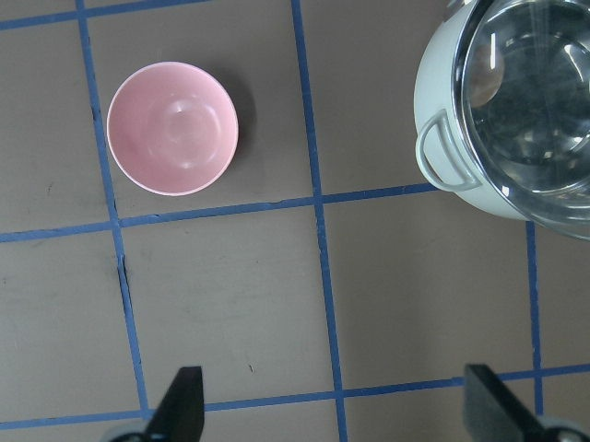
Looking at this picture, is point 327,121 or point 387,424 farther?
point 387,424

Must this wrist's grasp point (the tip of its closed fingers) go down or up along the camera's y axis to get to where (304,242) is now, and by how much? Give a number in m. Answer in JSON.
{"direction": "up", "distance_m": 0.032}

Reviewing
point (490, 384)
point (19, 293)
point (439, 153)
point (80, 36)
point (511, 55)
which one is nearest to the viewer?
point (490, 384)

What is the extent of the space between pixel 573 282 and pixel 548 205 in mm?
177

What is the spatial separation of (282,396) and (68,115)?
16.39 inches

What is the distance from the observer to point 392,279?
0.50 m

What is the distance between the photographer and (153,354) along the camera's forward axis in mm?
518

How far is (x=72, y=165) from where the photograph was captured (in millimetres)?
495

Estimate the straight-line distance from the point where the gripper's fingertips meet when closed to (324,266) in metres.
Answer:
0.34

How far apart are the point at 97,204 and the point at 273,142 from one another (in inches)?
8.63

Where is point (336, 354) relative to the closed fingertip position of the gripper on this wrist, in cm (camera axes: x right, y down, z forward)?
(3.3, 10.3, 35.2)

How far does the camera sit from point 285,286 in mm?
505

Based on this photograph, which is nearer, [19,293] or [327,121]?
[327,121]

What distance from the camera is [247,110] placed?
0.48 m

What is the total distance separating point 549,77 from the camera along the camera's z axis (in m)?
0.43

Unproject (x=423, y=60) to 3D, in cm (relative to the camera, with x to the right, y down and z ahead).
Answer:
(12.9, -16.6, 44.0)

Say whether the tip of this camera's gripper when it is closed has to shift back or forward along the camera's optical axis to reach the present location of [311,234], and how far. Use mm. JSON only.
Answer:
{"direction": "forward", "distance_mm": 337}

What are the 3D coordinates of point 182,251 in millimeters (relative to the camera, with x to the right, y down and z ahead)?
(-138, 37, 503)

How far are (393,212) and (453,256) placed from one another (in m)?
0.09

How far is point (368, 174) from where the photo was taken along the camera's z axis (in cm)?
48.8

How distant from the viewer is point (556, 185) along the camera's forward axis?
1.408 ft

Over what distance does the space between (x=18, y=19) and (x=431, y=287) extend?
22.21 inches

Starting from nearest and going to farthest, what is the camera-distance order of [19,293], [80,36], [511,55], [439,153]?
[439,153], [511,55], [80,36], [19,293]

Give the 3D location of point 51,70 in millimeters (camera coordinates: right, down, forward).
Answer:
(-282, -171, 484)

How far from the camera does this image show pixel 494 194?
36.6 centimetres

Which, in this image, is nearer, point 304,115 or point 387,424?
point 304,115

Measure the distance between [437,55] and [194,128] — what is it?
0.27 m
